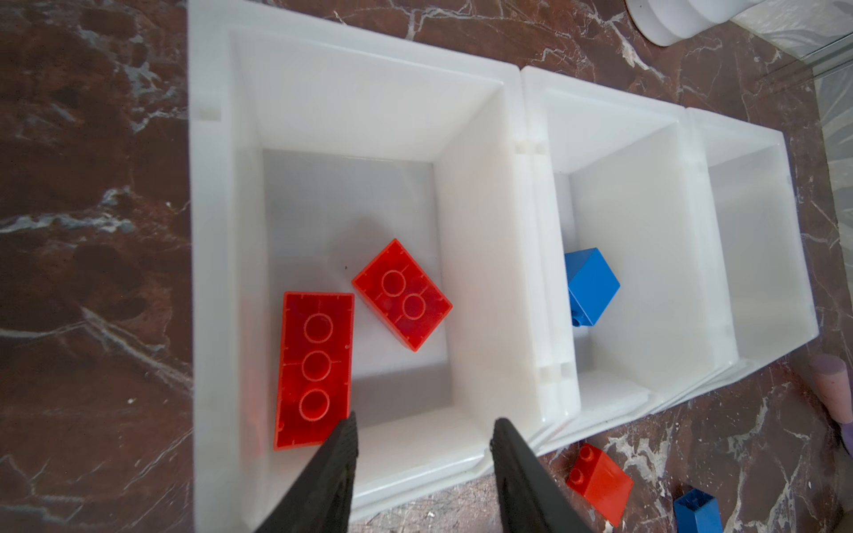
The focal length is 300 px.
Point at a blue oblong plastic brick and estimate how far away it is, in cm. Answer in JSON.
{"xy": [697, 507], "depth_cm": 24.3}
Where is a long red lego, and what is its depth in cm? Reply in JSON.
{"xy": [315, 369], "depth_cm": 14.0}
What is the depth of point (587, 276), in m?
0.19
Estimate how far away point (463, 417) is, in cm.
17.0
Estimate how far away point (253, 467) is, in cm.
9.5
